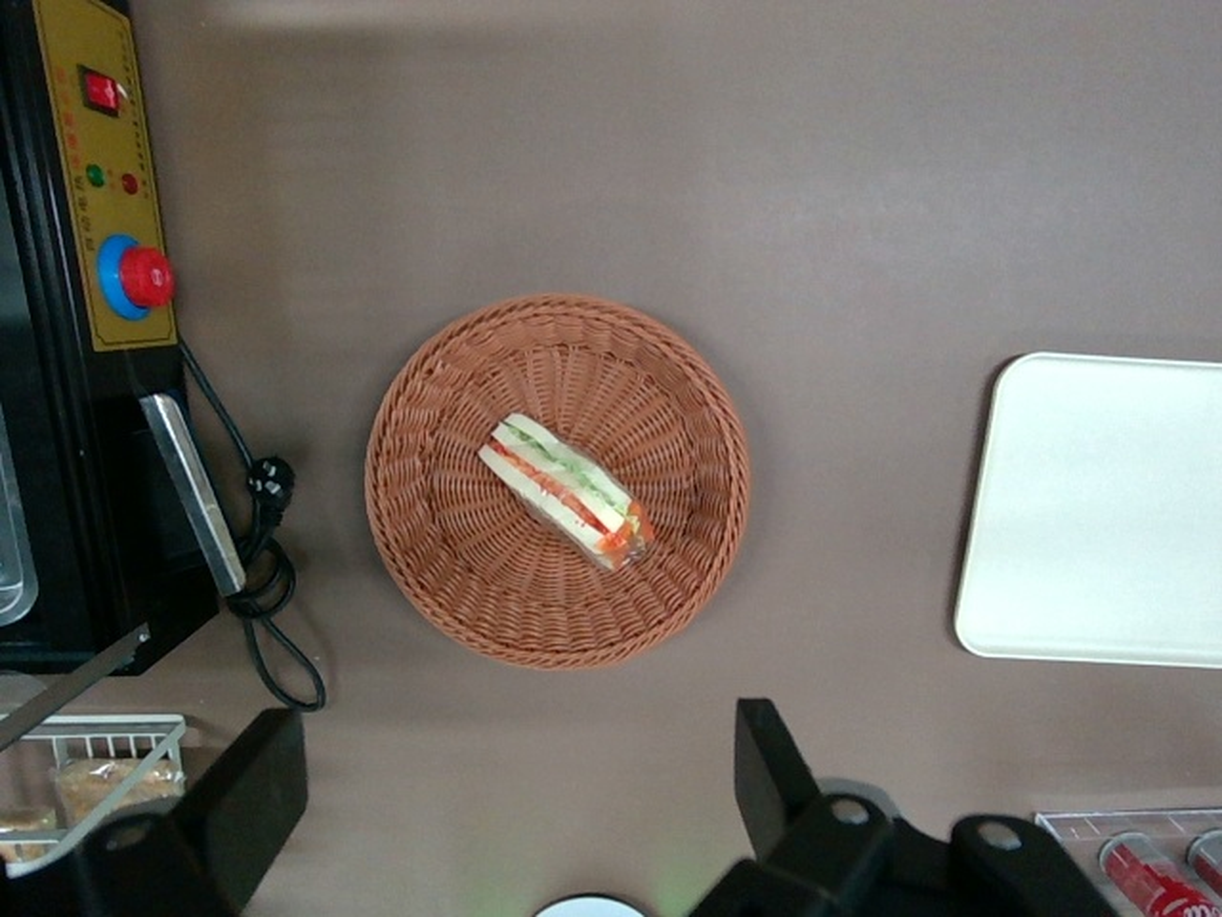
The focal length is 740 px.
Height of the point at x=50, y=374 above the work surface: 14 cm
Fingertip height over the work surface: 45 cm
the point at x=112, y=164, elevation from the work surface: 6 cm
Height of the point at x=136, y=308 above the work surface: 6 cm
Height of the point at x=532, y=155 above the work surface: 0 cm
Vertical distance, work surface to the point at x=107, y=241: 8 cm
